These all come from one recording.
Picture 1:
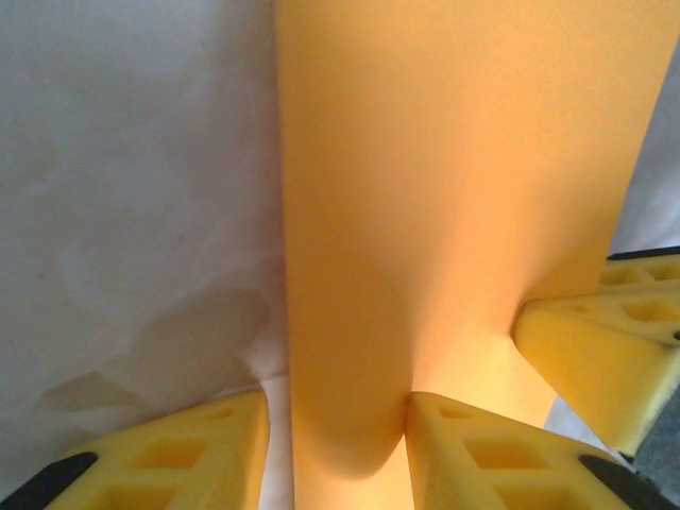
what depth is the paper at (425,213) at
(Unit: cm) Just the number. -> 9.4
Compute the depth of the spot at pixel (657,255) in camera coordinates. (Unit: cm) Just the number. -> 12.9
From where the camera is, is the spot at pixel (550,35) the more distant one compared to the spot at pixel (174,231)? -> Yep.
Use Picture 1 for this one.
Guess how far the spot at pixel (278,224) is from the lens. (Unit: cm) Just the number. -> 7.9
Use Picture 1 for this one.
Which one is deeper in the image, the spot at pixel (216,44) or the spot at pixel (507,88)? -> spot at pixel (507,88)
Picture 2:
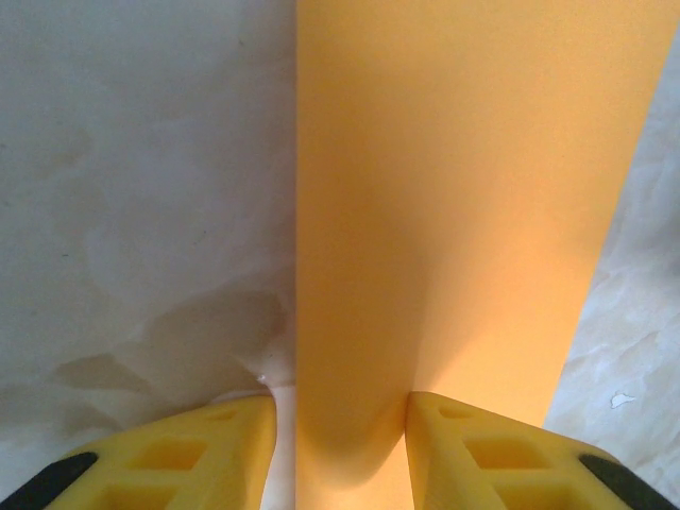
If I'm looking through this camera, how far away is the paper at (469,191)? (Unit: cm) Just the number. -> 8.6
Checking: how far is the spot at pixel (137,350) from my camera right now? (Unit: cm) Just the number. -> 7.3
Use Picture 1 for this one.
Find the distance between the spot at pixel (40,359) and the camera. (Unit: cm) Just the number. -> 6.4
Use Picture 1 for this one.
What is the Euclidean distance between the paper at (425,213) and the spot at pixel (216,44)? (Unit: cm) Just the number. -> 5.4
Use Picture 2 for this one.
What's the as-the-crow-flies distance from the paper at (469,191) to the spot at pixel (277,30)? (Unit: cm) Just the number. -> 4.8
